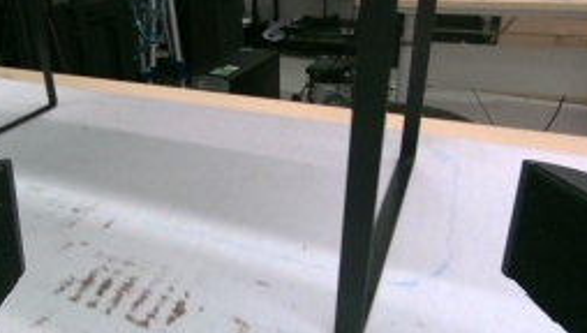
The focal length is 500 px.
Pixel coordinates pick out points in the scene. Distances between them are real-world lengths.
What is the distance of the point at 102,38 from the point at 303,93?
0.919 meters

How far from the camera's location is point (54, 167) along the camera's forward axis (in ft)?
1.246

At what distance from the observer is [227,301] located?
0.257 m

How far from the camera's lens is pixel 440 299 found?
26.8cm

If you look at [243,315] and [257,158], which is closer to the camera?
[243,315]

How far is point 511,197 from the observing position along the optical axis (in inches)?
14.23

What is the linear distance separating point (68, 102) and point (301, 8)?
3.025 meters

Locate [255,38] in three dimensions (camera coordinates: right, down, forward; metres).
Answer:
(-0.255, -0.844, 3.276)

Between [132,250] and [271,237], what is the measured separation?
0.084 meters

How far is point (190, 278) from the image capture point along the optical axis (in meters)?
0.271

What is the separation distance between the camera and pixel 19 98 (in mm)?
525

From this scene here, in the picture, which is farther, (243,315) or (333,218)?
(333,218)

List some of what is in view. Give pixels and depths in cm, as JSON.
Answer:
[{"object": "black table leg", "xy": [366, 158], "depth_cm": 19.1}]

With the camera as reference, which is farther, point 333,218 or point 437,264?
point 333,218

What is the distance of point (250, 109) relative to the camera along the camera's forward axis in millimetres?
505

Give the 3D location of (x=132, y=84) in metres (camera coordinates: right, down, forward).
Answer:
(-0.188, -0.096, 0.566)

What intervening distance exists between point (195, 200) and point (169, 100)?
20.9cm

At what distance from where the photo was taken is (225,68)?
1.773 m
